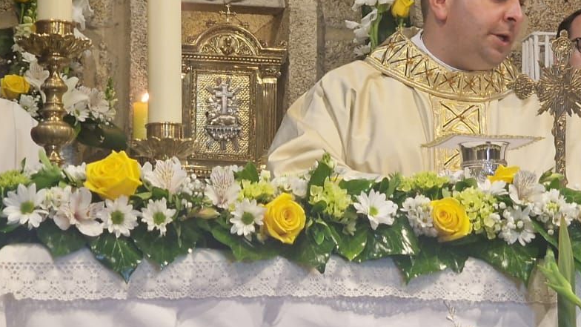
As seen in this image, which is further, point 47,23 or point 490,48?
point 490,48

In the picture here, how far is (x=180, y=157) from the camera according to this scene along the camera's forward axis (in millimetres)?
2985

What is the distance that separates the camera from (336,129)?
3.73 m

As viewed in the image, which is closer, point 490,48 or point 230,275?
point 230,275

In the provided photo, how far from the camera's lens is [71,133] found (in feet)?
9.53

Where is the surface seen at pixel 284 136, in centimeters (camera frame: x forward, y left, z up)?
(363, 2, 7)

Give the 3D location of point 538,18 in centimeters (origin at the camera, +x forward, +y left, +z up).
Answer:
(538, -94, 55)

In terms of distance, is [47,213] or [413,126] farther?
[413,126]

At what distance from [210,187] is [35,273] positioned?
317 mm

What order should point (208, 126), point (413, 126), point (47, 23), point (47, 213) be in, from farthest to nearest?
point (208, 126)
point (413, 126)
point (47, 23)
point (47, 213)

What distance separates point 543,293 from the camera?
2457 mm

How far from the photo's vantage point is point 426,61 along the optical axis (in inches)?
157

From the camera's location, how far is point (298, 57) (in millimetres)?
5047

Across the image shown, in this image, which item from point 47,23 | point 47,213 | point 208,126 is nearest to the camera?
point 47,213

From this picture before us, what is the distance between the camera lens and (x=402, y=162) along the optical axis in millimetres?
3692

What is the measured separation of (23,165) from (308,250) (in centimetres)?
54

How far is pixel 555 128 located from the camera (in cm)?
284

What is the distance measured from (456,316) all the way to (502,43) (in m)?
1.57

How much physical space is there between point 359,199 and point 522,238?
293 mm

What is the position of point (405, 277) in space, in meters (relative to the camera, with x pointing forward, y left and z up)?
(2.41, -0.20, -0.19)

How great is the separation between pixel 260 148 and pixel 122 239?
262cm

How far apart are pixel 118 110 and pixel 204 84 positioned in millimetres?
311

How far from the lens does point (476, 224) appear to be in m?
2.42
